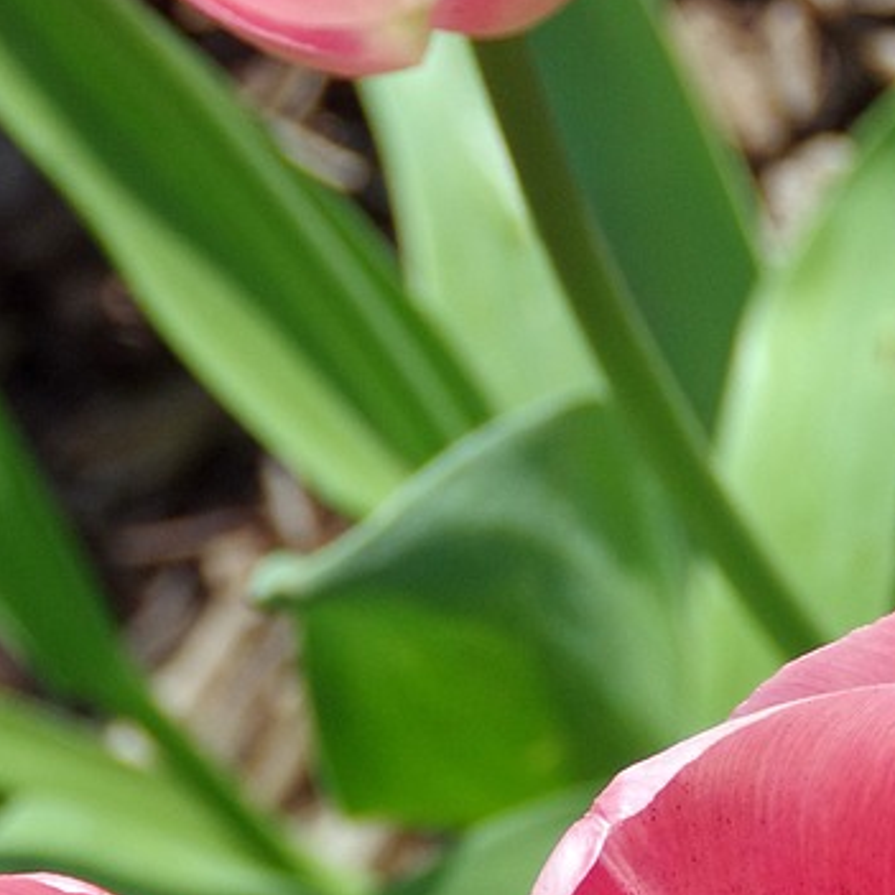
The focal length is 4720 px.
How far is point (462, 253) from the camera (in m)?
0.442
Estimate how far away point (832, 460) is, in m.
0.411
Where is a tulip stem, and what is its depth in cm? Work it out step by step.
Pixel: (633, 342)
Opposite edges: (478, 44), (791, 656)
Span in pixels = √((791 − 478)² + (656 − 44)²) = 687 px
True span ≈ 4.9 cm
Distance = focal length × true span / span in pixels = 4720 × 4.9 / 687 = 33.7 cm
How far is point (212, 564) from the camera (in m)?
0.519
